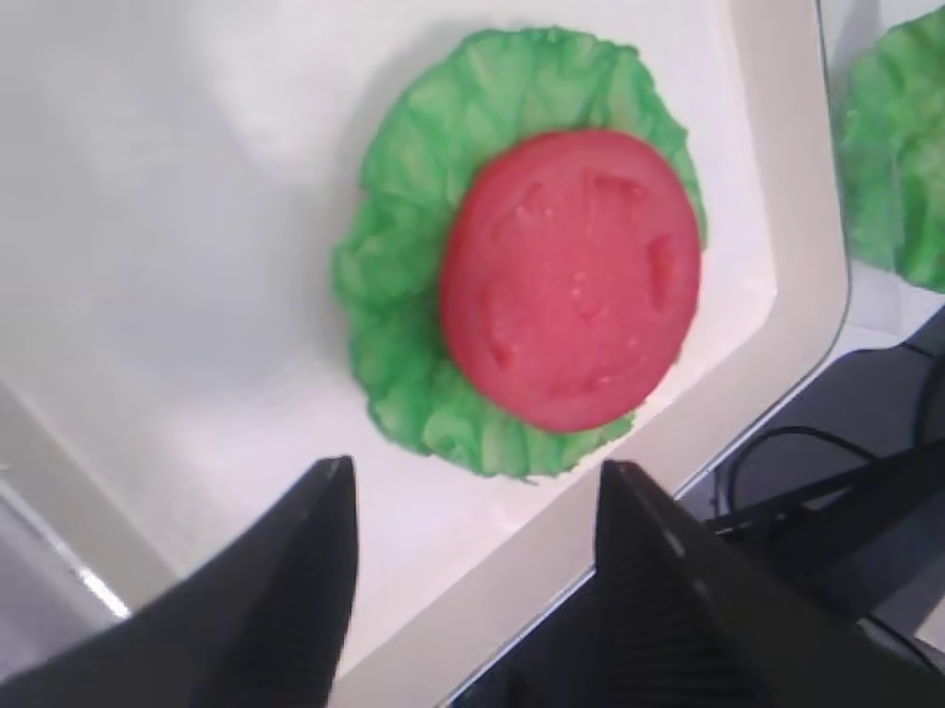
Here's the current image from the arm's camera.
Relative to the jaws, the side-to-side position of the tomato slice is 0.023m right.
The remaining forward travel before the fingers are even with the tomato slice is 0.068m.
The gripper's vertical error to the tomato slice, expressed in its own frame, is 0.012m up.
